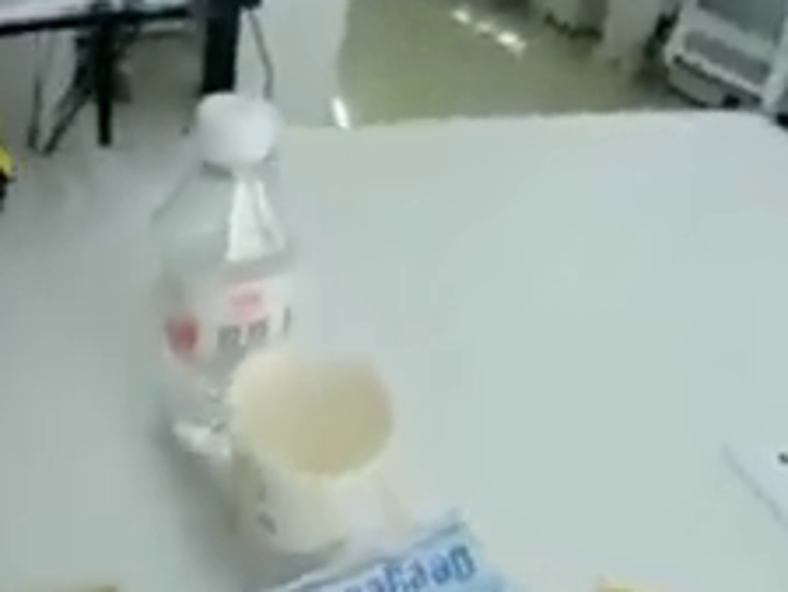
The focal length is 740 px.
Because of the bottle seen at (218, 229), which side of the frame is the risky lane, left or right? Left
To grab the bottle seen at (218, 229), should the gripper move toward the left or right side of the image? Left
